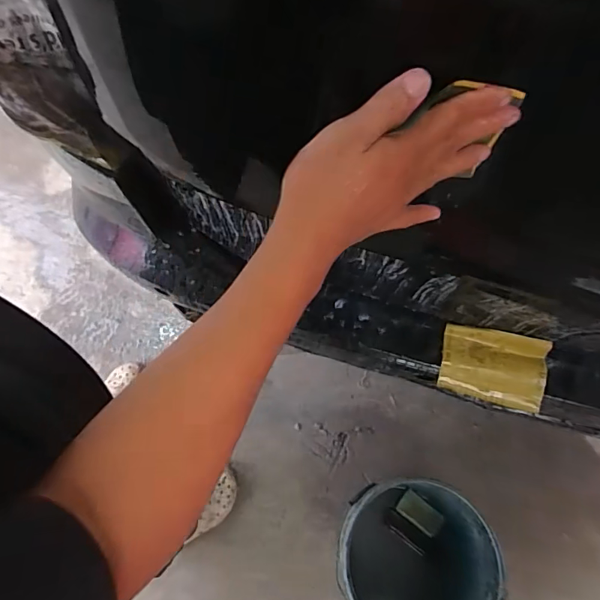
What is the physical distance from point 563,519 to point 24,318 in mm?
1281

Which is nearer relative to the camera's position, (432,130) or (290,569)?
(432,130)

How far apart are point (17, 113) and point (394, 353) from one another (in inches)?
20.30

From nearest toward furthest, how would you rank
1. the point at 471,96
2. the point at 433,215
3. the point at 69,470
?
the point at 69,470, the point at 471,96, the point at 433,215

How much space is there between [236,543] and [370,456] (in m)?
0.41

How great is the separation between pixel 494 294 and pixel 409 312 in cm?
15.5

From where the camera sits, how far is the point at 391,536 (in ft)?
3.35

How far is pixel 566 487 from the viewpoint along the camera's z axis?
112.1cm

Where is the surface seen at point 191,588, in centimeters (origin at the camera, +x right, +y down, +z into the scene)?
(-26.6, 70.4, 108.1)

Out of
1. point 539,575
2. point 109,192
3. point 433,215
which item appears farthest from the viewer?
point 539,575

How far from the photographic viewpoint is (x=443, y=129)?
0.901 feet

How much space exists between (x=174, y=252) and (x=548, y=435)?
3.667 feet

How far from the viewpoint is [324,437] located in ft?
3.96

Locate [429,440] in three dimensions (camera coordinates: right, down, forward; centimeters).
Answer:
(35.1, 37.9, 119.7)

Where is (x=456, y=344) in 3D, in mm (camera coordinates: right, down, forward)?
(216, 62, 613)

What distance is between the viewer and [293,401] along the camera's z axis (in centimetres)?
123.2

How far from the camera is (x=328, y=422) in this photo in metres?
1.22

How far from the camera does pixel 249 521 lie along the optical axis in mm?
1126

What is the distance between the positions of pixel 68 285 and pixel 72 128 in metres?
1.06

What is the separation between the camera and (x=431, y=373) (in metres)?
0.63

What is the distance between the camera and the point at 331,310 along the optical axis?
634mm

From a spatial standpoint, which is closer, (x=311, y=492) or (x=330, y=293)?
(x=330, y=293)

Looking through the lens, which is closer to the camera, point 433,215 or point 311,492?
point 433,215
